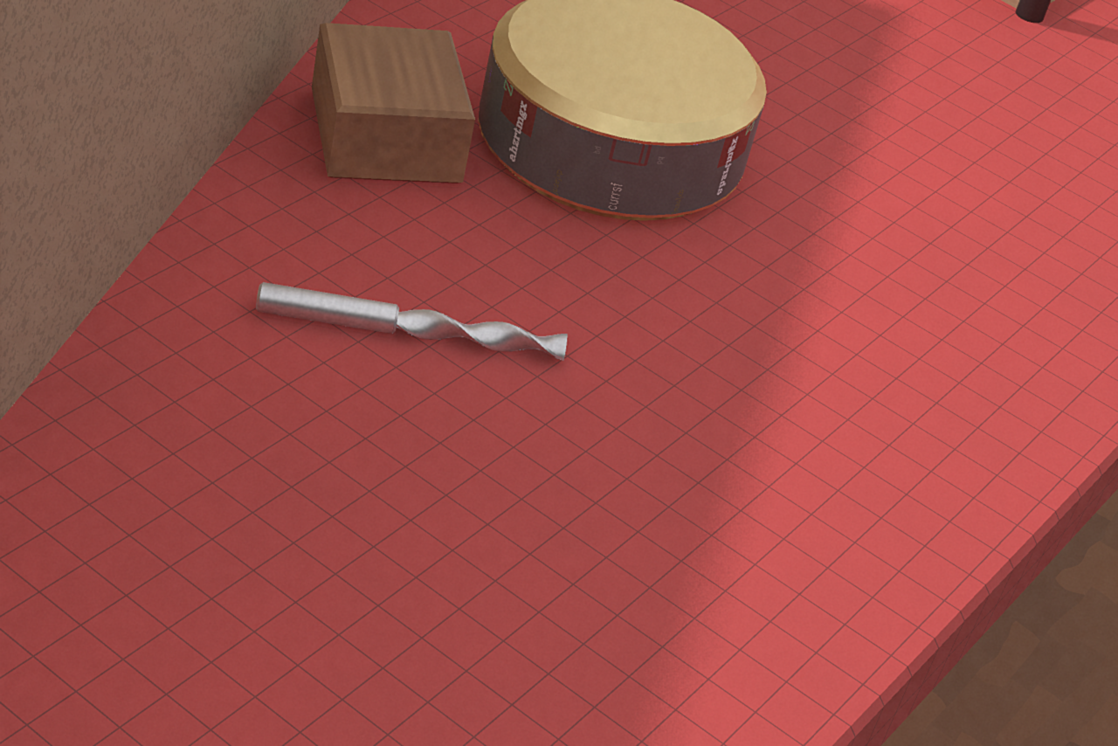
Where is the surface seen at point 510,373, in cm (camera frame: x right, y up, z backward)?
(-1.3, 0.0, -55.0)

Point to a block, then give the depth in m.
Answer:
(391,104), 0.592 m

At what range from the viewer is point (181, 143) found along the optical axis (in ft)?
1.85

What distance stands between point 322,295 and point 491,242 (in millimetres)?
66

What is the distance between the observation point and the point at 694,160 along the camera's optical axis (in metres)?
0.60

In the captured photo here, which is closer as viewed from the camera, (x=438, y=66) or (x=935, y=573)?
(x=935, y=573)

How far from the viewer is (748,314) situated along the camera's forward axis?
59.1 cm

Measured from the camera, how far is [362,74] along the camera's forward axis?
601 millimetres

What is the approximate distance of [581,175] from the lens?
60.2 centimetres

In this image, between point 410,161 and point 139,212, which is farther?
point 410,161

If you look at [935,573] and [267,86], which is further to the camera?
[267,86]

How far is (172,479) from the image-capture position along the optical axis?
1.625 ft

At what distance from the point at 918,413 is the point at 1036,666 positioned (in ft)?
3.28

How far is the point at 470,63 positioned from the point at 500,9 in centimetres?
3.9

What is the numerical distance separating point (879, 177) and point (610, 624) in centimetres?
23.1

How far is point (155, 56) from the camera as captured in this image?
0.52 m

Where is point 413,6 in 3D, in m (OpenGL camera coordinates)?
(-0.049, 0.123, -0.687)

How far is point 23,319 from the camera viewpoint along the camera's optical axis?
492 mm
